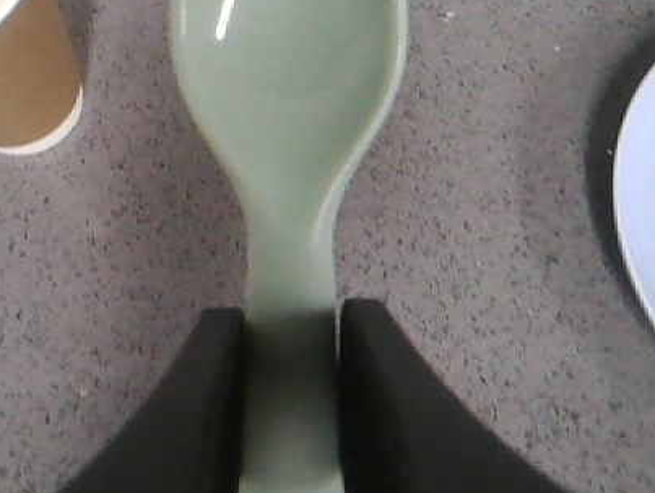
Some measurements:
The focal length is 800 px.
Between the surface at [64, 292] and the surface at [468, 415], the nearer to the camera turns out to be the surface at [468, 415].
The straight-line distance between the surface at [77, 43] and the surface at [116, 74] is 2.8 cm.
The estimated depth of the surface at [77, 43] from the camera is 40.4 cm.
